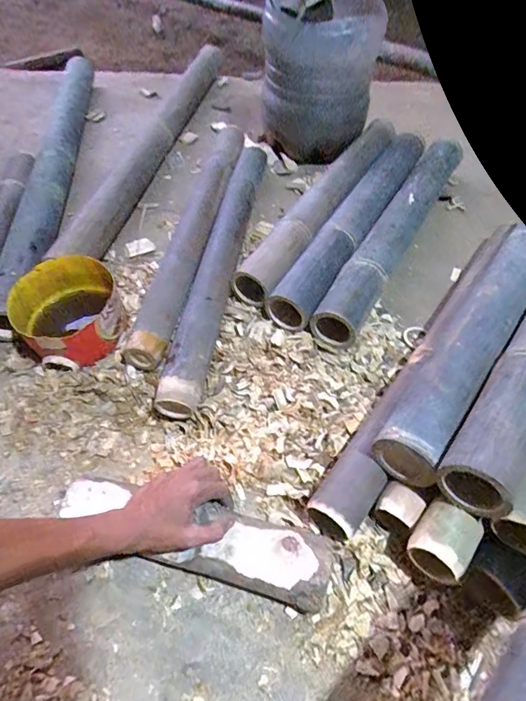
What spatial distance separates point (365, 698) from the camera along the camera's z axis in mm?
423

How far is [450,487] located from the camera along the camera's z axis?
430mm

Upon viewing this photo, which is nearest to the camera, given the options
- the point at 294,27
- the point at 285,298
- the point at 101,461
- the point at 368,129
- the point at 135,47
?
the point at 101,461

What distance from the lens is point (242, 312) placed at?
68.3cm

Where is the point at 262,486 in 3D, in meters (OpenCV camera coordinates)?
(0.000, 0.174, 0.539)

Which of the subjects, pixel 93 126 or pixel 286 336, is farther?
pixel 93 126

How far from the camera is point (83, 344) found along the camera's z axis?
0.60 m

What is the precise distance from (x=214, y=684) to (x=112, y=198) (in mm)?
712

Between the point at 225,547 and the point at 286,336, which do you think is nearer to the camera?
the point at 225,547

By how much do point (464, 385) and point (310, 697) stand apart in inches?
14.32

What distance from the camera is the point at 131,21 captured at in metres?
1.16

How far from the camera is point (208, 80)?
0.95 meters

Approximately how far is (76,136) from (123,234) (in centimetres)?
26.4

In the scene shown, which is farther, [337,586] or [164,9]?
[164,9]

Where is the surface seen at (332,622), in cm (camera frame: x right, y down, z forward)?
(7.6, 29.7, 46.2)

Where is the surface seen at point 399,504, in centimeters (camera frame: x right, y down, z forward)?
(15.2, 17.1, 47.0)

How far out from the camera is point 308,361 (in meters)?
0.62

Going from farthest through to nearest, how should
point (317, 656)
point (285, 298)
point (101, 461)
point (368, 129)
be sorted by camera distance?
point (368, 129), point (285, 298), point (101, 461), point (317, 656)

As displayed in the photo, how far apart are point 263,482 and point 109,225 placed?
514 mm

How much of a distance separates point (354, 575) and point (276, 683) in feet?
0.44

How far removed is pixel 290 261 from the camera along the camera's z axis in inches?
26.15

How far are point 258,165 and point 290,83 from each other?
0.15 m

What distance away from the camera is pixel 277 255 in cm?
66.4
